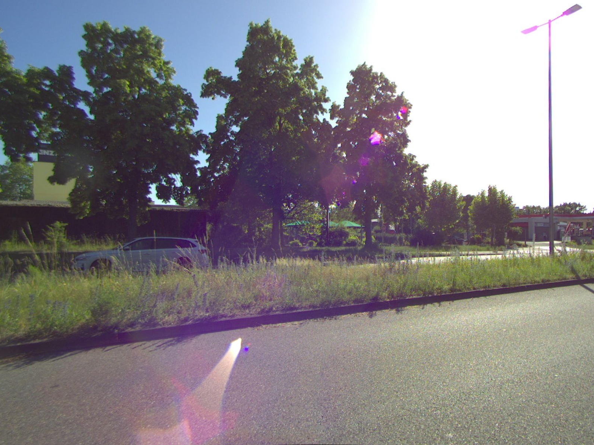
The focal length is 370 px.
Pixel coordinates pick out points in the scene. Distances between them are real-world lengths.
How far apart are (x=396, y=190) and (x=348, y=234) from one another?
367 inches

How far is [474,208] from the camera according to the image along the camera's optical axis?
5080 cm

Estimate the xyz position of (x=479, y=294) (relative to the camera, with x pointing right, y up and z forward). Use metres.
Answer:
(4.06, -1.54, 7.89)

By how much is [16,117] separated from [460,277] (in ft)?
74.9

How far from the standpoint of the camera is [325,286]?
6953mm

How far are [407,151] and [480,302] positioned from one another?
97.5ft

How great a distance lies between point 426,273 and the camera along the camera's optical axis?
7.65 metres

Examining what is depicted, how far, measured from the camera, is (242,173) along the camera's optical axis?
27736mm

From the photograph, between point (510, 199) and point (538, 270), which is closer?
point (538, 270)

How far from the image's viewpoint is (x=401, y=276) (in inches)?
315

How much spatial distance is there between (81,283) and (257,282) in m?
3.13

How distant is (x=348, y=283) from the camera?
737cm

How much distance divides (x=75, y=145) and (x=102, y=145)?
1764 millimetres

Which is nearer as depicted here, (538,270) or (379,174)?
(538,270)

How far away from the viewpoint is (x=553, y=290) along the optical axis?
27.6 ft

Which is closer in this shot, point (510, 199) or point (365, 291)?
point (365, 291)

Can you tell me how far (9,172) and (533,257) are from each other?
93548 mm

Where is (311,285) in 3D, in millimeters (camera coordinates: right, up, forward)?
(294, -1190, 7181)

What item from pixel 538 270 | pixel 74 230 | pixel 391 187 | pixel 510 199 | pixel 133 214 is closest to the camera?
pixel 538 270

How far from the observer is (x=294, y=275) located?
7.82 m

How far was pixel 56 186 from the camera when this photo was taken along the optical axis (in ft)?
147

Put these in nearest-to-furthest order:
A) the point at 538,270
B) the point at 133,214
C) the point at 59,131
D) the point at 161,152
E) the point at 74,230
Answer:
the point at 538,270 → the point at 161,152 → the point at 59,131 → the point at 133,214 → the point at 74,230

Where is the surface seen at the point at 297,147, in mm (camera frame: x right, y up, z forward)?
(68, 5841, 29697)
